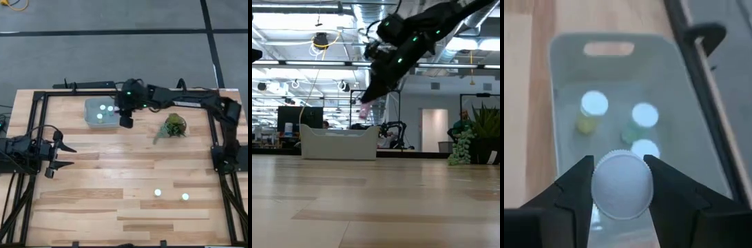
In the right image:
How far off is the white-capped pill bottle near column 622, row 185 from whoever took this picture?
Options: 159 mm | 86 mm
Answer: 86 mm
